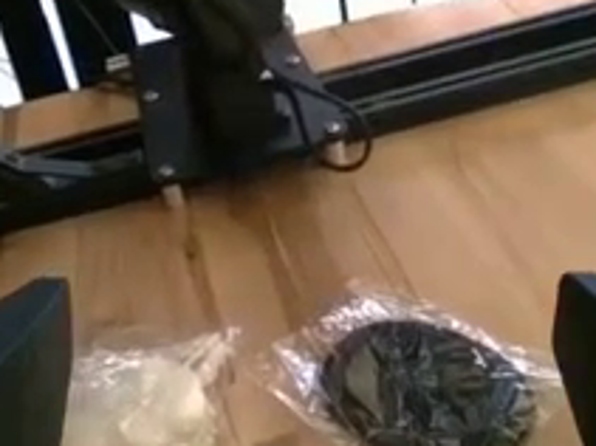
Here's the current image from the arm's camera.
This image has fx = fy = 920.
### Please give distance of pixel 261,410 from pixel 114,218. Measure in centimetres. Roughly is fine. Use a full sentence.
Taking depth into account, pixel 261,410 and pixel 114,218 are 20 centimetres apart.

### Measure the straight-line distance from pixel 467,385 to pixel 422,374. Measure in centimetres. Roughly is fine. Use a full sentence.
The estimated distance from pixel 422,374 to pixel 467,385 is 2 centimetres.

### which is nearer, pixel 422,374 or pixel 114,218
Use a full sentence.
Comparing how far pixel 422,374 and pixel 114,218 are from the camera, the nearer is pixel 422,374.

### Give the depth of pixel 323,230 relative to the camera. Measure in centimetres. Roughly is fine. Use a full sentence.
The range from the camera to pixel 323,230 is 53 centimetres.

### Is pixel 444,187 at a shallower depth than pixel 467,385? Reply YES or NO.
NO

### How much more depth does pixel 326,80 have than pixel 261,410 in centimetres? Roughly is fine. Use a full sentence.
From the viewpoint, pixel 326,80 is farther than pixel 261,410 by approximately 20 centimetres.

